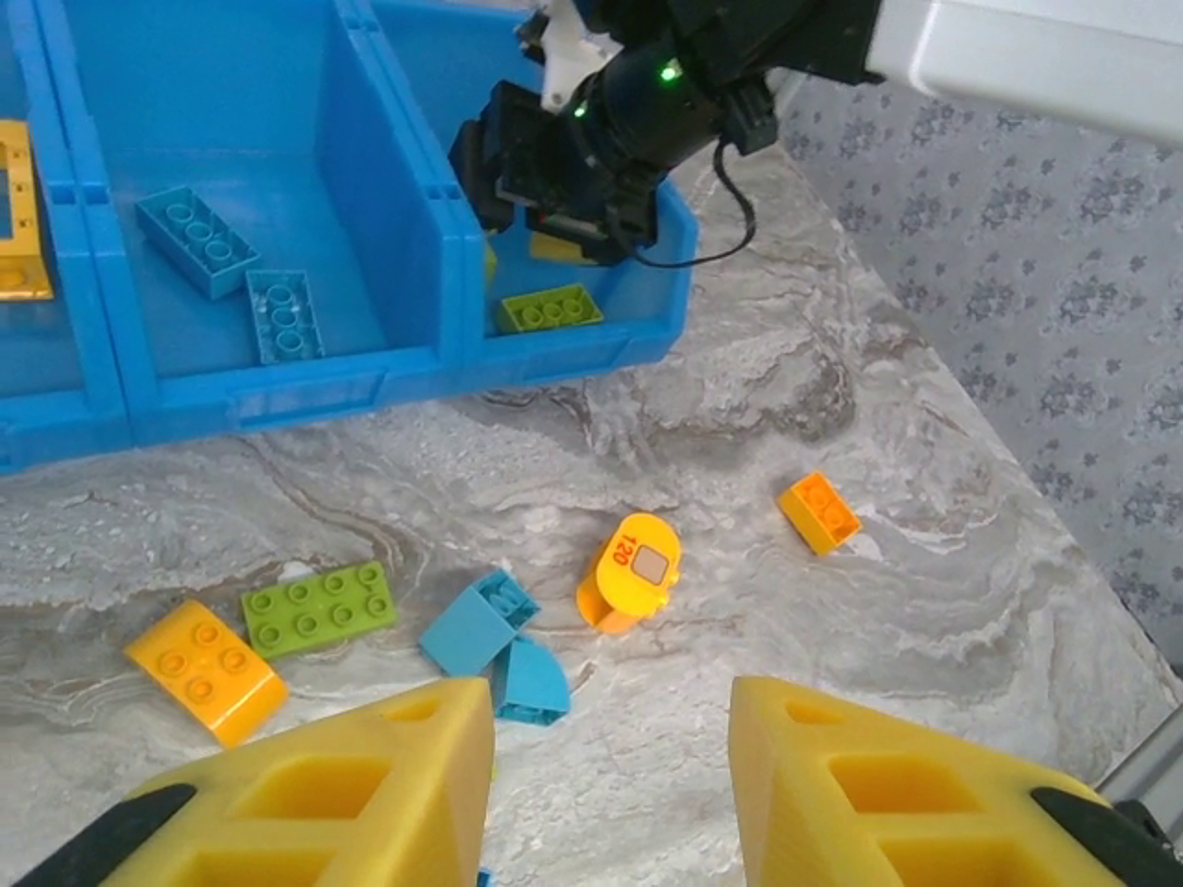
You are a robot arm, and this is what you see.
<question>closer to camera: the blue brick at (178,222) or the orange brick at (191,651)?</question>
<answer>the orange brick</answer>
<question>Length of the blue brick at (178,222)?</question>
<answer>7.1 centimeters</answer>
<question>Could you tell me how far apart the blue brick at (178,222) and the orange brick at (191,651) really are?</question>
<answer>23.8 centimeters</answer>
